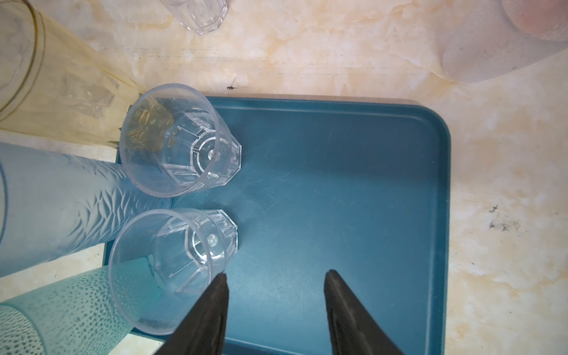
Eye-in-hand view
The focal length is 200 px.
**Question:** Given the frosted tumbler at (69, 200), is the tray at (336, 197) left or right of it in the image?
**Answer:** right

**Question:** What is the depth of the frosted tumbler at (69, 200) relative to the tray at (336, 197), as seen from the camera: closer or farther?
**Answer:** closer

